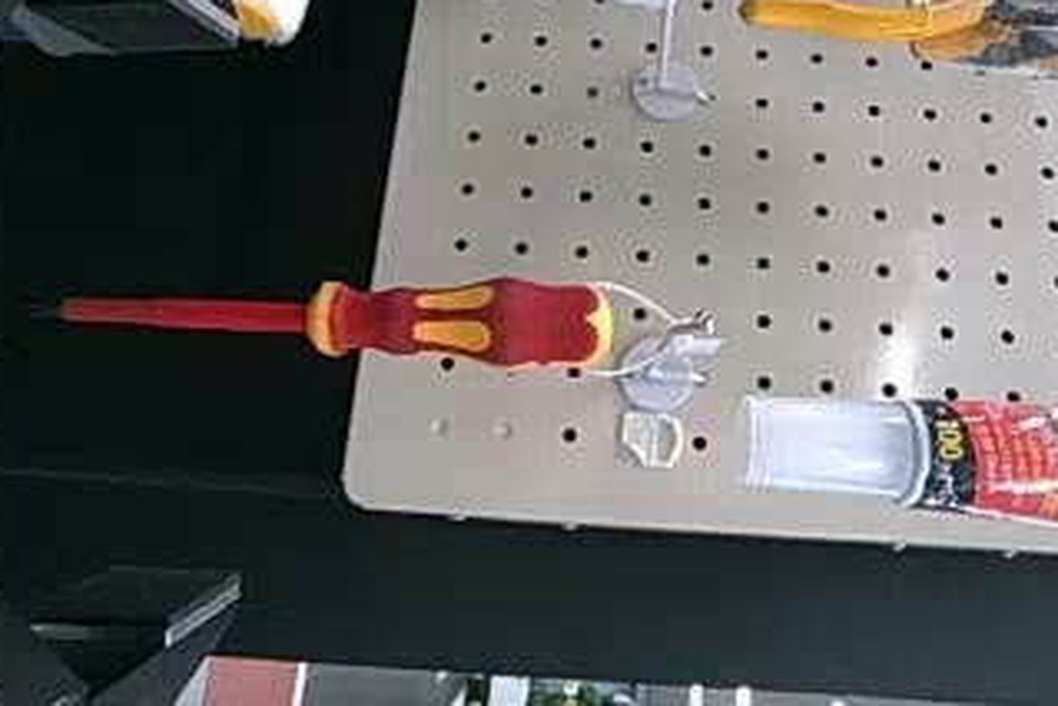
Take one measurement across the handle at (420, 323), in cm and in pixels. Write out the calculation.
Real span ≈ 10.1 cm
Edge pixels: (310, 323), (611, 323)
Apparent span = 611 - 310 = 301 px
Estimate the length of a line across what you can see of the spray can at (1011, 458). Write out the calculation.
Real span ≈ 3.6 cm
Edge pixels: (1010, 518), (1012, 405)
Apparent span = sqrt((1012 - 1010)^2 + (518 - 405)^2) = 113 px
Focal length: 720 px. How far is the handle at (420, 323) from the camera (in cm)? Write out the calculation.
Depth = focal length * real span / apparent span = 720 * 10.1 / 301 = 24.2 cm
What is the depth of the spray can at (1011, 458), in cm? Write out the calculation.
Depth = focal length * real span / apparent span = 720 * 3.6 / 113 = 22.9 cm
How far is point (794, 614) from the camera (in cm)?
33.0
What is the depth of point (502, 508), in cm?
31.5
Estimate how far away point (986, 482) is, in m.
0.22
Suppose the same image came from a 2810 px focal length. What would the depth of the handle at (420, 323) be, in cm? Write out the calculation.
Depth = focal length * real span / apparent span = 2810 * 10.1 / 301 = 94.3 cm
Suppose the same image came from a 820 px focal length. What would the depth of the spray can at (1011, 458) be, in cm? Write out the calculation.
Depth = focal length * real span / apparent span = 820 * 3.6 / 113 = 26.1 cm
